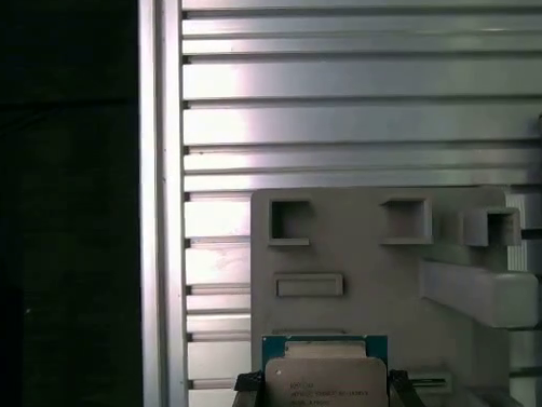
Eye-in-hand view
In this image, which is closer: the point at [445, 230] or the point at [107, 354]?
The nearer one is the point at [445, 230].

Give the depth of the point at [163, 90] relative to the camera. (Unit: centimetres)
Close to 38.3cm.

Estimate the camera's range to the point at [43, 135]. (Unit: centimetres)
About 125.4cm.

If I'm looking through this camera, how far away is the grey fixture tray at [376, 284]? (Unit: centimetres)
Somewhere near 35.3cm.

I need to know if the point at [198, 245] is closer than 80cm to the camera. Return a boolean.
True

Tell me how far into the scene the point at [232, 140] sits, measured from the camera. (Unit: centimetres)
Looks like 37.5cm.

For the log: distance between the point at [445, 230] and the grey fixture tray at [376, 284]? (Unit: centimetres)
About 7.5cm.

What's the distance from my viewpoint to the point at [539, 184]? (Unit: centimetres)
Close to 36.0cm.

